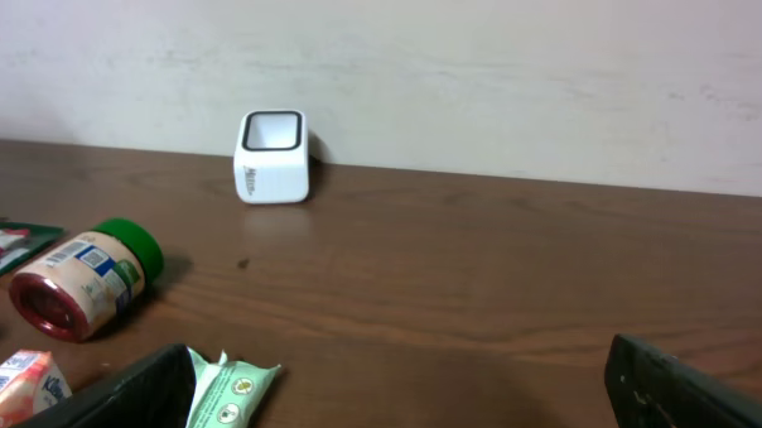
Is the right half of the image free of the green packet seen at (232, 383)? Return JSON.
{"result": "yes"}
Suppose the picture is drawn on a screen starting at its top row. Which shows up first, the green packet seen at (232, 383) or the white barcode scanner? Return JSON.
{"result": "the white barcode scanner"}
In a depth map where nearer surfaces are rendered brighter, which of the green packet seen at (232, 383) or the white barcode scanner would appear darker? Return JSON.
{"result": "the white barcode scanner"}
